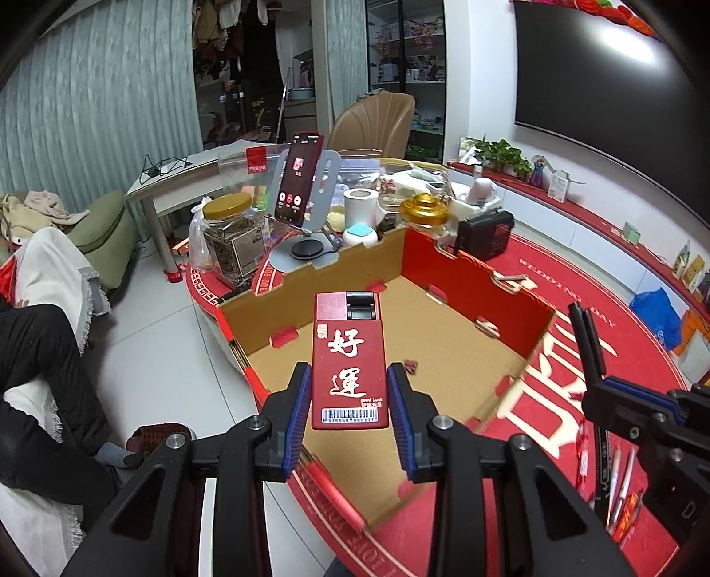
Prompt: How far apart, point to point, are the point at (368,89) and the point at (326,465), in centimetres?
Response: 287.7 cm

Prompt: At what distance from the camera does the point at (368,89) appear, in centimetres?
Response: It's 204.1 cm away.

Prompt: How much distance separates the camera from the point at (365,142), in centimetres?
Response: Maybe 141.1 cm.

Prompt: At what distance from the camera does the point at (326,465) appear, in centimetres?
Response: That's 22.1 cm.

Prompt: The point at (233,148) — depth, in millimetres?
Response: I'd say 1331 mm.

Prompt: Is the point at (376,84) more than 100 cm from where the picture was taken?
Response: Yep

